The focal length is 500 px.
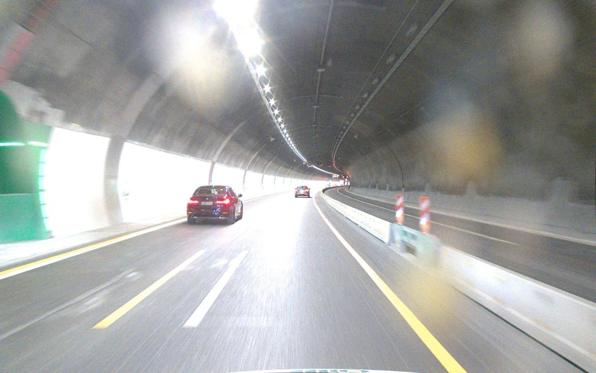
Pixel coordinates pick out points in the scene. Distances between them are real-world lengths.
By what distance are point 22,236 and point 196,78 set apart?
440 inches

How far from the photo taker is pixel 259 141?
171 feet

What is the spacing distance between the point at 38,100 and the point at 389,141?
1478 inches

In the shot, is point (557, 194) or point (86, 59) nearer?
point (86, 59)

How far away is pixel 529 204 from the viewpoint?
69.6 feet

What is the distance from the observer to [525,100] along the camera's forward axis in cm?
1955

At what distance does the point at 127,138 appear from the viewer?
1937 centimetres

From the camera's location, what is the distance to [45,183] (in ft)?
44.8

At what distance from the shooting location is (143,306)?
631 centimetres

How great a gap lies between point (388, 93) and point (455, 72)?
971cm

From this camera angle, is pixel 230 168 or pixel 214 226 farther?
pixel 230 168

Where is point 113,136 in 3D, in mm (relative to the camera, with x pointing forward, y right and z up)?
(18144, -6841, 1601)

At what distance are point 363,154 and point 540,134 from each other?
48.7m

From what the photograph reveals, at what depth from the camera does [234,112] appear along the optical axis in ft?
109

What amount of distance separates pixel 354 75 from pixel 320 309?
2586cm

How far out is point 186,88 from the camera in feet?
72.0

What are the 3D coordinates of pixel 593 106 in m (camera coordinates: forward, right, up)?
(15.87, 9.21, 2.31)

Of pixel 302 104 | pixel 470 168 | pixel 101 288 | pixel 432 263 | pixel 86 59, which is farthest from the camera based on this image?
pixel 302 104

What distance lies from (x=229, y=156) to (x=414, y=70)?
883 inches

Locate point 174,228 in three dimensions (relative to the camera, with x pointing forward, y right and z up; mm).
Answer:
(17681, -4513, -1512)

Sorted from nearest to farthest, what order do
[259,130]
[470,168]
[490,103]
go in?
[490,103] → [470,168] → [259,130]

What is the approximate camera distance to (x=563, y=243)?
542 inches

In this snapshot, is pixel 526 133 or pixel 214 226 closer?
pixel 214 226
